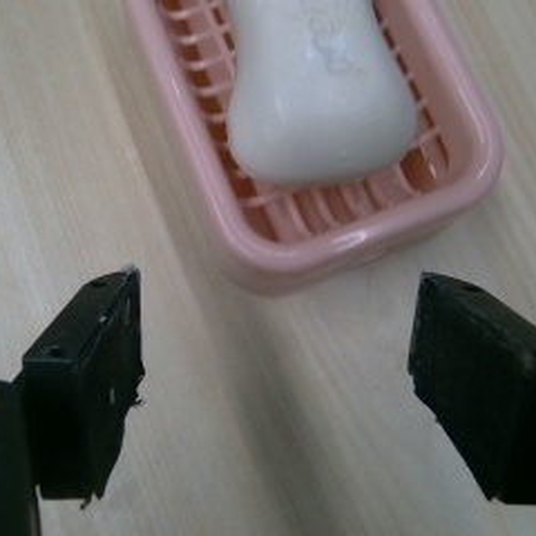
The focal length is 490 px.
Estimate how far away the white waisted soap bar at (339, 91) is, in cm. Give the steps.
Actual span ~ 4.6 cm
Endpoints: (232, 93), (406, 90)
Apparent span = sqrt((406 - 232)**2 + (93 - 90)**2) = 174 px
Distance = focal length * actual span / apparent span = 490 * 4.6 / 174 = 13.0 cm
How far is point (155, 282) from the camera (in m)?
0.159
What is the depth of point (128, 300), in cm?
8.9
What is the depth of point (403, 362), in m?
0.157
